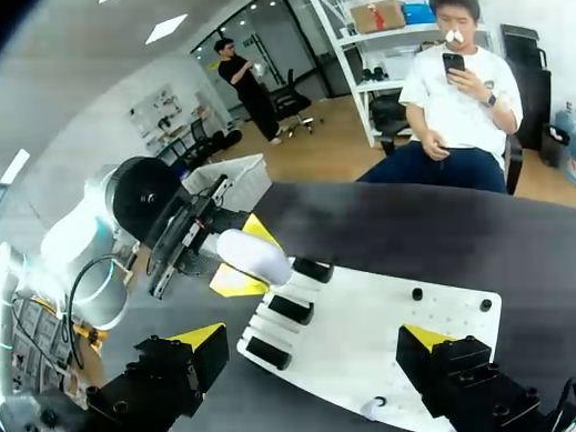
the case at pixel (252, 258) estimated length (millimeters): 56
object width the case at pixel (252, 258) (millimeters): 25
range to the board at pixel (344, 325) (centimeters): 25.5
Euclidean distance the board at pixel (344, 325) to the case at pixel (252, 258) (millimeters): 155
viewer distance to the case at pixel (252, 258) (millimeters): 145
